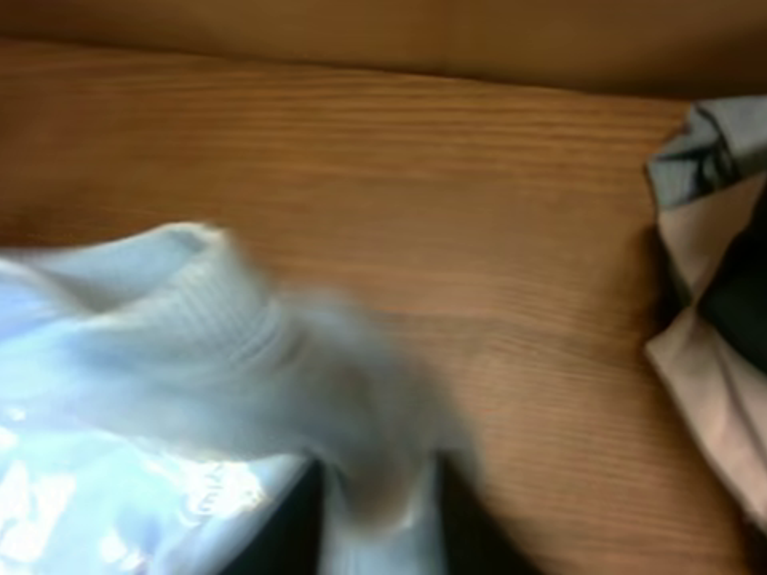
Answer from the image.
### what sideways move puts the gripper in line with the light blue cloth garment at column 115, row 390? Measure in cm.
Left: 15.2 cm.

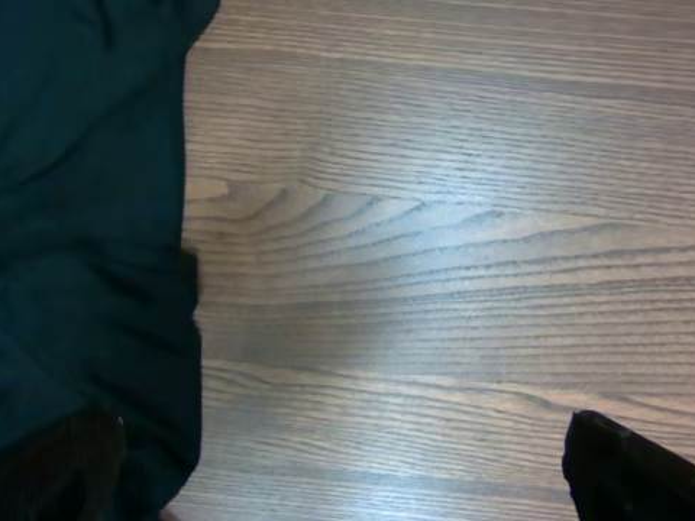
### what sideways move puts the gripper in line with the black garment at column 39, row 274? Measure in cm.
Left: 19.6 cm.

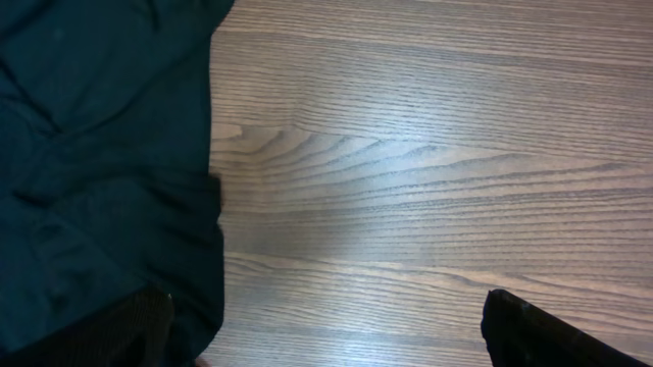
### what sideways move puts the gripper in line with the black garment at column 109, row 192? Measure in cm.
Left: 19.8 cm.

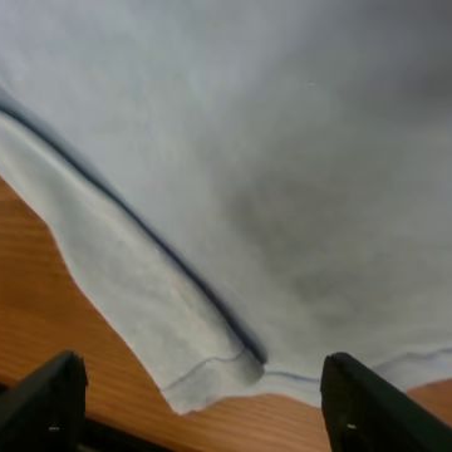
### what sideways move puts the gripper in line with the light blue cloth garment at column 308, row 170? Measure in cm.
Right: 4.0 cm.

